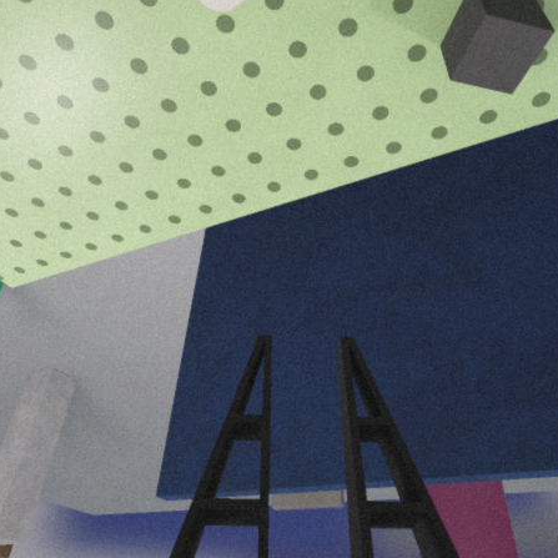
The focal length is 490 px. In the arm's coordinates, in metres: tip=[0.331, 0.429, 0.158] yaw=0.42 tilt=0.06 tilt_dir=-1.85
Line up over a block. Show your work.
Block: at (494, 38)
Where the gripper would land: (309, 55)
Offset right in the image ≈ 0.070 m
Offset up in the image ≈ 0.027 m
Image right, in the arm's axes = (cos(yaw), sin(yaw)) = (cos(0.42), sin(0.42)) = (0.913, 0.408)
Image up, in the arm's axes = (-sin(yaw), cos(yaw)) = (-0.408, 0.913)
Move = offset right × image right + offset up × image up = 0.070 × (0.913, 0.408) + 0.027 × (-0.408, 0.913) = (0.053, 0.053) m
Goal = tip + move = (0.331, 0.429) + (0.053, 0.053) = (0.384, 0.482) m
Distance to move = √(0.053² + 0.053²) = 0.075 m
Lined up to begin with (within 0.02 m)? 0.075 ≥ 0.02, so no
